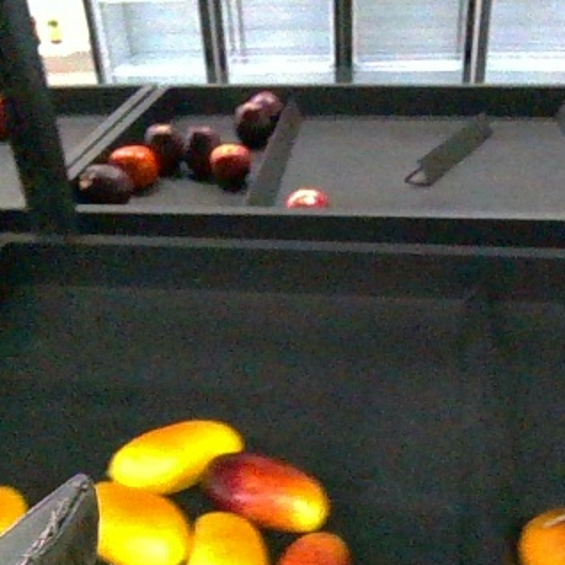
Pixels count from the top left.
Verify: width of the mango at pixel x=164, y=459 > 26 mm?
yes
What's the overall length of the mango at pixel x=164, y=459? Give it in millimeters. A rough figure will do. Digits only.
123
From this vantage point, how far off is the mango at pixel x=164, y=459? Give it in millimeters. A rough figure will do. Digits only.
649
